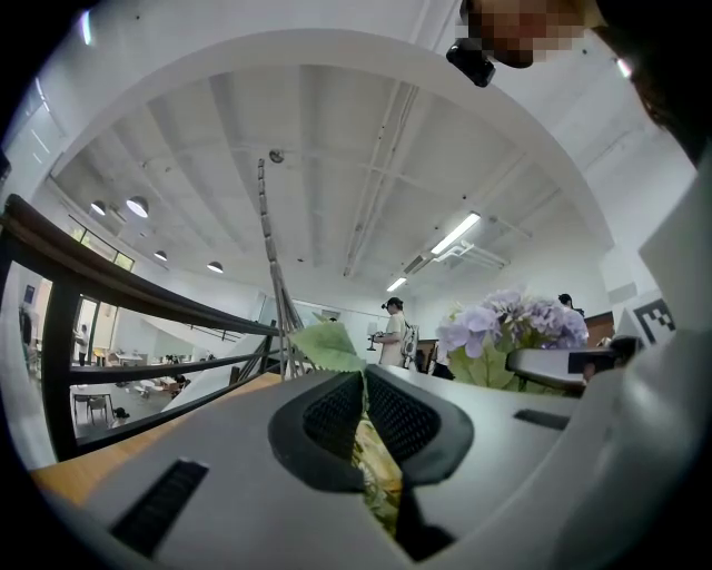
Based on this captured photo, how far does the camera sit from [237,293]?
5638 millimetres

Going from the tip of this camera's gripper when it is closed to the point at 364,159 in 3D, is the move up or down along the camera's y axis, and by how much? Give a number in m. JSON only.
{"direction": "up", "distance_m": 2.039}

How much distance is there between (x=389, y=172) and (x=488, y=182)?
163.5cm

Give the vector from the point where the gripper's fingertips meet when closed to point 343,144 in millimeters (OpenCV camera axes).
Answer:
(-236, -2176, 1982)

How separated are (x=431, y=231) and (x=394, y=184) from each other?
144.9 centimetres

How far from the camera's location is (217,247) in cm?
566.3

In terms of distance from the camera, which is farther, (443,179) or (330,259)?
(330,259)

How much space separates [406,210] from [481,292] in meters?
2.652

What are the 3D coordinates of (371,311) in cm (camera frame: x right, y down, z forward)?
(48.6, 101.6, 635.8)

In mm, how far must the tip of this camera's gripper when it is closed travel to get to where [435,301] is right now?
5909

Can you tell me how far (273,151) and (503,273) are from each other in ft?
15.216

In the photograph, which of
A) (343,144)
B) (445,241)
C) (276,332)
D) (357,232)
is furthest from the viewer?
(357,232)

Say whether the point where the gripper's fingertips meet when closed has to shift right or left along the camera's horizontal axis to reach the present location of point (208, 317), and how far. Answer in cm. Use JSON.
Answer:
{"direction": "left", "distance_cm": 64.9}

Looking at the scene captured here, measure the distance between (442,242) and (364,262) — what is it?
297.1 centimetres

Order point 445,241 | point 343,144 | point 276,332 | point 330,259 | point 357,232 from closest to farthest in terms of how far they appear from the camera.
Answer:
point 276,332 < point 343,144 < point 445,241 < point 357,232 < point 330,259

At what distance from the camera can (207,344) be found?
4.668 metres

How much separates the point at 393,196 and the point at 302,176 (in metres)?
1.720

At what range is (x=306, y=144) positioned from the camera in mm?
2111

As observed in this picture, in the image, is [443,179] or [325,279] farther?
[325,279]

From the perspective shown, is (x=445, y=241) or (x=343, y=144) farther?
(x=445, y=241)

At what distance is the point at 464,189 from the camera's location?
2329 millimetres

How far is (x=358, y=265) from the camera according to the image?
5.743 meters

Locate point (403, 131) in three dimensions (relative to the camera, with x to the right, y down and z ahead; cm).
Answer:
(57.3, -195.5, 166.7)

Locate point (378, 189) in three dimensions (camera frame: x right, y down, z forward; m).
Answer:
(0.357, -1.661, 2.695)

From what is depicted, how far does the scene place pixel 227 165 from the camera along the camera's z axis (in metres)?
2.455

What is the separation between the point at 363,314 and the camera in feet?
20.639

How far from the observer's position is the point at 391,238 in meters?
4.092
